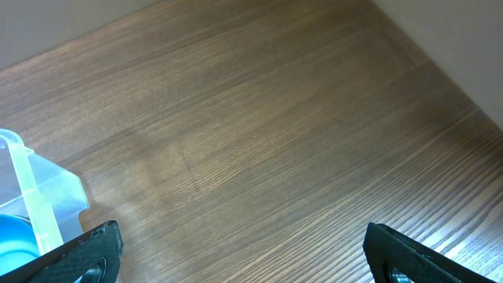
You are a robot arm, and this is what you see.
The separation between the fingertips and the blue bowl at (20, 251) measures 0.366 m.
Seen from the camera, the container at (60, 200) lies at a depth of 0.320 m.
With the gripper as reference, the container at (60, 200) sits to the left.
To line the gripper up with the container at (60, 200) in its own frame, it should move 0.241 m to the left and 0.131 m down.
